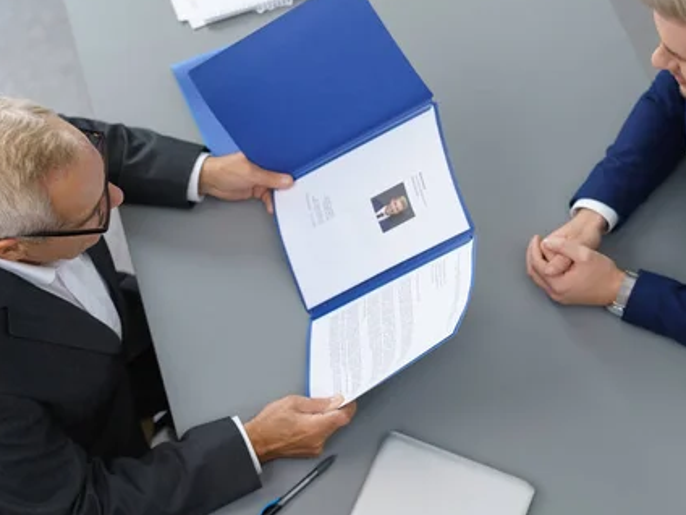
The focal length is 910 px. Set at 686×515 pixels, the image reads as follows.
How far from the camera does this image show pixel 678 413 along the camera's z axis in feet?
4.22

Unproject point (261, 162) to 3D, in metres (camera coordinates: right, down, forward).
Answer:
(-0.13, -0.16, 1.50)

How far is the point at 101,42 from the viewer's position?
171cm

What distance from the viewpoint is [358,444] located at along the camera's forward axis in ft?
4.31

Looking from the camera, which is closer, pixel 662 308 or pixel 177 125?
pixel 662 308

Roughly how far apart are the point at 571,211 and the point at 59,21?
2076 mm

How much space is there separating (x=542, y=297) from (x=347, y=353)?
32 centimetres

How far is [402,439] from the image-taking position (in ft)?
4.24

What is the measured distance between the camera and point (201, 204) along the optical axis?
1551 millimetres

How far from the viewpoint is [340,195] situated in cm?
148

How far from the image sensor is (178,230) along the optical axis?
153cm

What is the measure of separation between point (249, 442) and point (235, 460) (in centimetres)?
3

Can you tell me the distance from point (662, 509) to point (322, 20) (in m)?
0.85

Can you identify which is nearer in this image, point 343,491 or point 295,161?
point 343,491

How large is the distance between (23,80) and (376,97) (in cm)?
175

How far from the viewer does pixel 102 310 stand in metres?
1.56

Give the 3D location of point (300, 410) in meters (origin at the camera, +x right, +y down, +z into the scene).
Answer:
(-0.06, 0.22, 1.31)

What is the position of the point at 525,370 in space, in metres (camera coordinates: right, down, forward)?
(0.27, 0.16, 1.34)

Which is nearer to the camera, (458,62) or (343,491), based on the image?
(343,491)

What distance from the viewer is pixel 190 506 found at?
133cm

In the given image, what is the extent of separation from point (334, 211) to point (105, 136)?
415mm
